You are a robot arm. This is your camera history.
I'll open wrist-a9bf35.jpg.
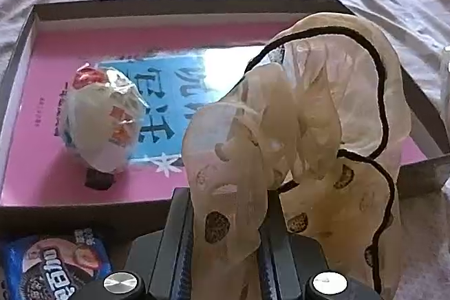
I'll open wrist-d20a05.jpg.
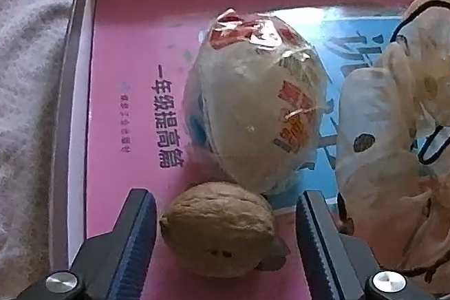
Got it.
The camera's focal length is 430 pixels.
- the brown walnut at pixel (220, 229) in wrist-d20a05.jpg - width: 0.03 metres
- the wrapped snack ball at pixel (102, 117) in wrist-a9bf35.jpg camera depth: 0.23 metres
